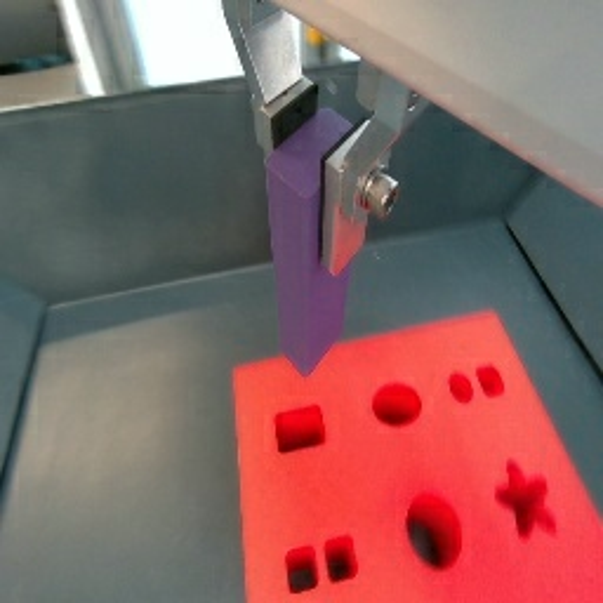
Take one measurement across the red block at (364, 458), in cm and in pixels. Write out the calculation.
True size ≈ 23.1 cm
Edge pixels: (239, 458), (568, 458)
Size in pixels = 568 - 239 = 329 px
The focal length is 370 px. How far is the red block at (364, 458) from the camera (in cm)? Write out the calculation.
Distance = focal length × true size / size in pixels = 370 × 23.1 / 329 = 26.0 cm
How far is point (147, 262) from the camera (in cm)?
39.1
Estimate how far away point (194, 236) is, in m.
0.388
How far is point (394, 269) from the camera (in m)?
0.411
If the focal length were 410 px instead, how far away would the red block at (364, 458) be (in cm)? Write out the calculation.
Distance = focal length × true size / size in pixels = 410 × 23.1 / 329 = 28.8 cm
